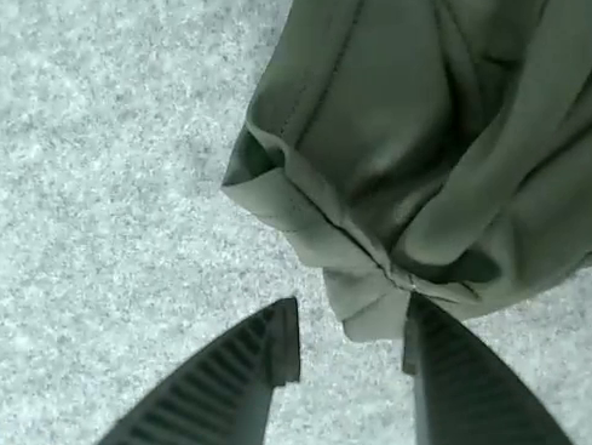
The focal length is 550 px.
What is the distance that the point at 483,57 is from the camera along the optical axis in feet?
0.487

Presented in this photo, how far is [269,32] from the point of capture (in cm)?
16.3

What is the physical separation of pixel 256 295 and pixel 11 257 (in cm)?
8.6

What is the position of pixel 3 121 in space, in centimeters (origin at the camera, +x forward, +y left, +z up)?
(18.1, 9.3, 3.2)

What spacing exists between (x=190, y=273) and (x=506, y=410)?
12.7 centimetres

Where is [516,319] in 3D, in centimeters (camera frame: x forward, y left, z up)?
(18.7, -7.7, -3.4)

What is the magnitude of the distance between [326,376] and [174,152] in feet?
0.318

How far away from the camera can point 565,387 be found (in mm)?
195

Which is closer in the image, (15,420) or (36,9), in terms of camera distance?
(36,9)

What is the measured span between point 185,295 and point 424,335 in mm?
105

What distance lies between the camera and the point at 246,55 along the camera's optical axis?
6.54 inches

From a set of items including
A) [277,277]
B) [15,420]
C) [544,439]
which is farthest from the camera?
[15,420]

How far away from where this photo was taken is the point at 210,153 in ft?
0.582

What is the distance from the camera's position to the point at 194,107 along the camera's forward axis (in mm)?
173

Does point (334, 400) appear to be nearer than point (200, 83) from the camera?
No

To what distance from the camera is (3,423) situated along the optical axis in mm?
224

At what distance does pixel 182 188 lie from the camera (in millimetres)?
182
